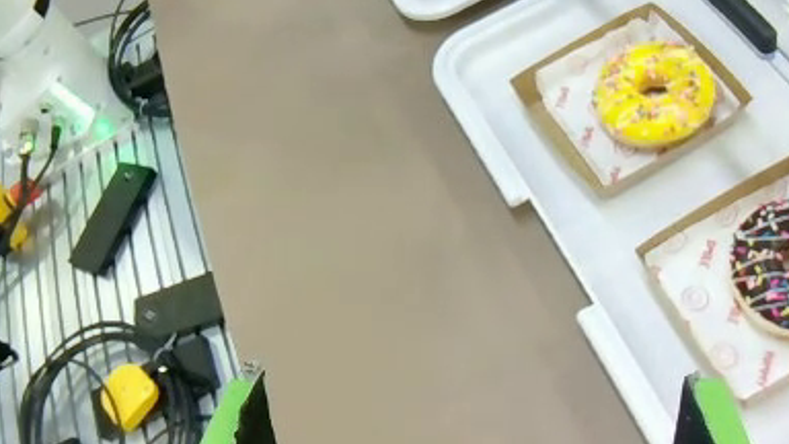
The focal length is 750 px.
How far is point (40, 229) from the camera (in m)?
0.908
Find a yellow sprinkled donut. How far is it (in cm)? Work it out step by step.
Position in the image: (654, 95)
Edges: (594, 95), (714, 95)
Size in pixels = 714 - 594 = 120 px
Actual size ≈ 9.2 cm
Distance from the camera = focal length · actual size / size in pixels = 750 · 9.2 / 120 = 57.5 cm
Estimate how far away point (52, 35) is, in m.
0.880
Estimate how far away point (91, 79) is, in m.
0.942
